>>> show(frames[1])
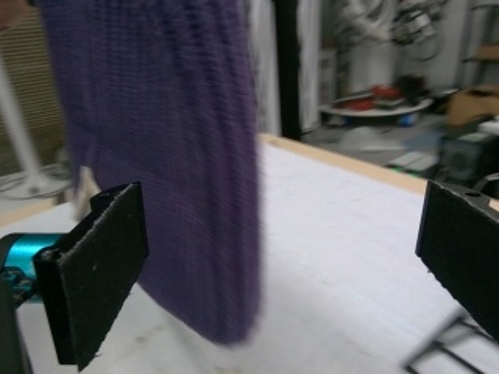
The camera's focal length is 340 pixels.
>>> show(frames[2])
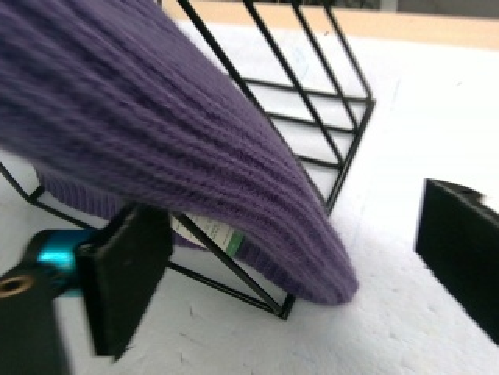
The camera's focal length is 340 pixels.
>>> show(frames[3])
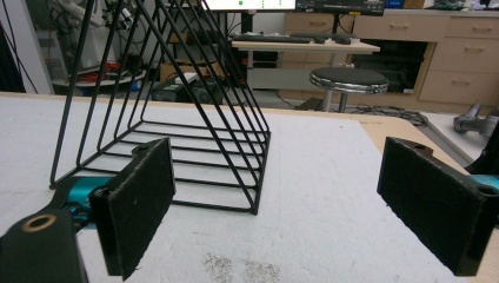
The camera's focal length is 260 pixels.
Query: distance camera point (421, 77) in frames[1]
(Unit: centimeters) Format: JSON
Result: {"answer_cm": 302.0}
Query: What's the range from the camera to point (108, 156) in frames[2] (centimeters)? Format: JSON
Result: {"answer_cm": 7.1}
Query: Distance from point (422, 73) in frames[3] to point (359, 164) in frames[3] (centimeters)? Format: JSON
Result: {"answer_cm": 246.1}
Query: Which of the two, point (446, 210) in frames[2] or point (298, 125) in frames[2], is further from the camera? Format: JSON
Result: {"answer": "point (298, 125) in frames[2]"}
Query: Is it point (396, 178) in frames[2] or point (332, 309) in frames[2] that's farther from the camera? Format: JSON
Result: {"answer": "point (396, 178) in frames[2]"}
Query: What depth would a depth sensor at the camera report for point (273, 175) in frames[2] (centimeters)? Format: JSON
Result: {"answer_cm": 9.8}
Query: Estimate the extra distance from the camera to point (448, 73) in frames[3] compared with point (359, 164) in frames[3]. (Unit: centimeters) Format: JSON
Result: {"answer_cm": 186.9}
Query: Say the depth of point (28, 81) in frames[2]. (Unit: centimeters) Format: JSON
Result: {"answer_cm": 5.9}
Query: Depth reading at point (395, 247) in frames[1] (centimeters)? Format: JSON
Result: {"answer_cm": 34.0}
